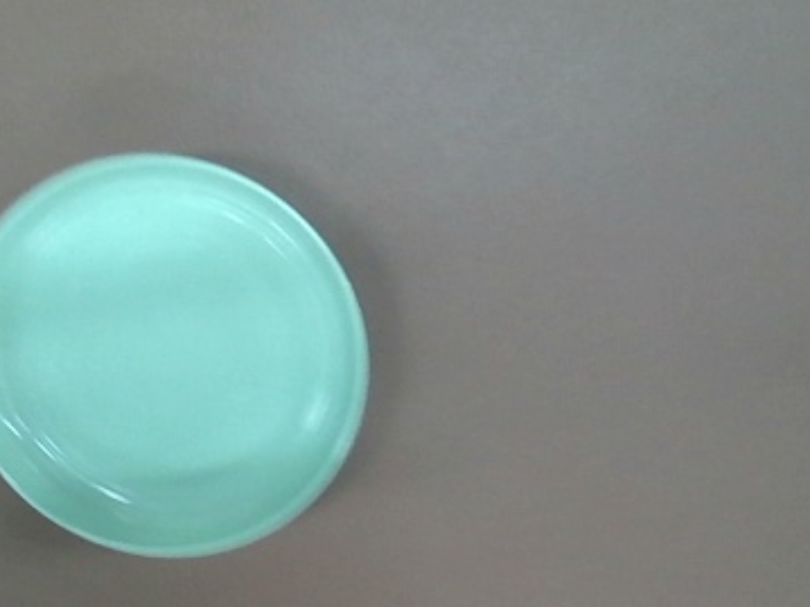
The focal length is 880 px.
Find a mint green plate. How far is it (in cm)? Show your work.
Pixel: (161, 364)
Edge pixels: (72, 531), (247, 182)
Apparent span = sqrt((247 - 72)**2 + (531 - 182)**2) = 390 px
Physical span ~ 19.7 cm
Distance from the camera = focal length * physical span / apparent span = 880 * 19.7 / 390 = 44.5 cm
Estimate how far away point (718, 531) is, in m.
0.488
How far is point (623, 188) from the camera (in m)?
0.435
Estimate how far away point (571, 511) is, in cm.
48.1
